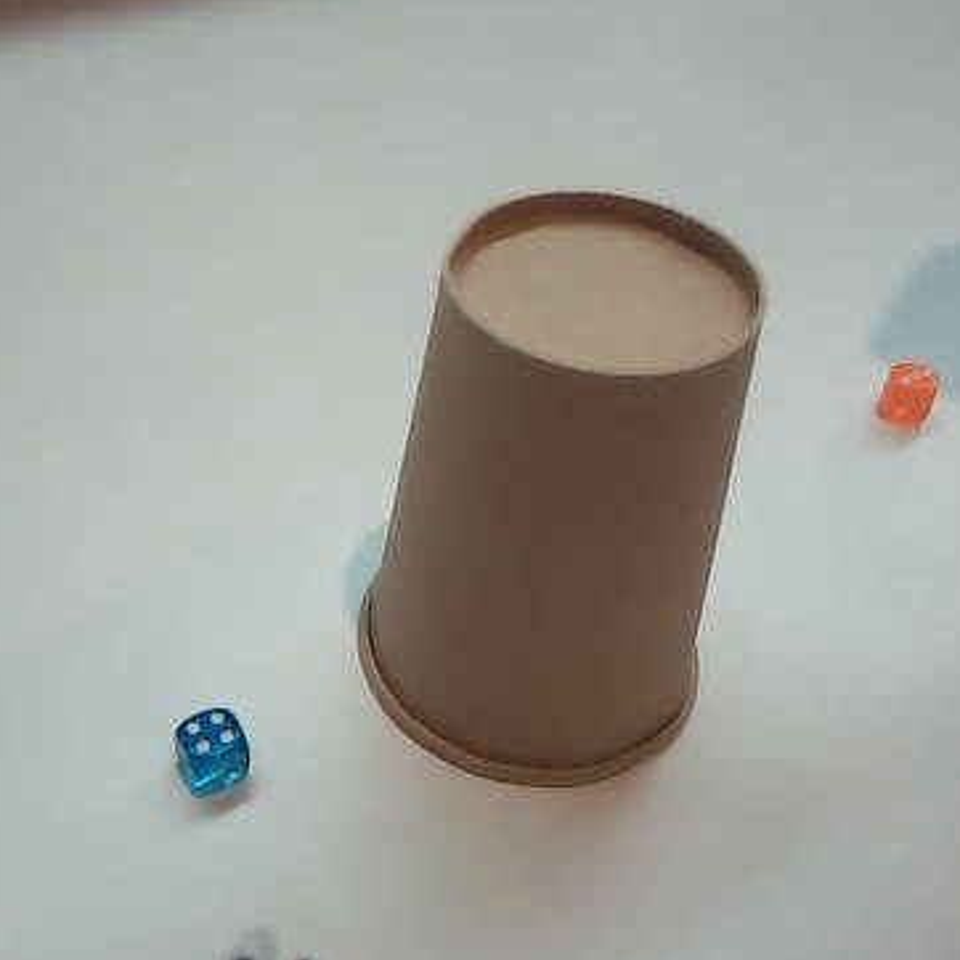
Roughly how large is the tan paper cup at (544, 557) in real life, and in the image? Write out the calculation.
Physical size ≈ 11.2 cm
Edges: (504, 782), (609, 195)
Size in the image = √((609 − 504)² + (782 − 195)²) = 596 px
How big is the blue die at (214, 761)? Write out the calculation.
Physical size ≈ 1.7 cm
Edges: (204, 709), (221, 794)
Size in the image = √((221 − 204)² + (794 − 709)²) = 87 px
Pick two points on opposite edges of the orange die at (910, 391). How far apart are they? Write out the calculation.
Physical size ≈ 1.9 cm
Edges: (894, 431), (922, 362)
Size in the image = √((922 − 894)² + (431 − 362)²) = 74 px
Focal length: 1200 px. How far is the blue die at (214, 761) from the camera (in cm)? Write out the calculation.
Distance from the camera = focal length × physical size ÷ size in the image = 1200 × 1.7 ÷ 87 = 23.4 cm
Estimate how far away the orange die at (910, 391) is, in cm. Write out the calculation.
Distance from the camera = focal length × physical size ÷ size in the image = 1200 × 1.9 ÷ 74 = 30.8 cm
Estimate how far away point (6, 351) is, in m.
0.323
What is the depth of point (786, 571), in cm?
28.2
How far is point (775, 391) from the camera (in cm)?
33.0
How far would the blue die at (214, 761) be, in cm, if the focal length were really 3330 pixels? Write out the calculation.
Distance from the camera = focal length × physical size ÷ size in the image = 3330 × 1.7 ÷ 87 = 65.1 cm
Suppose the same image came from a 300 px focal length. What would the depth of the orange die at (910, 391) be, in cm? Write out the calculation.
Distance from the camera = focal length × physical size ÷ size in the image = 300 × 1.9 ÷ 74 = 7.7 cm
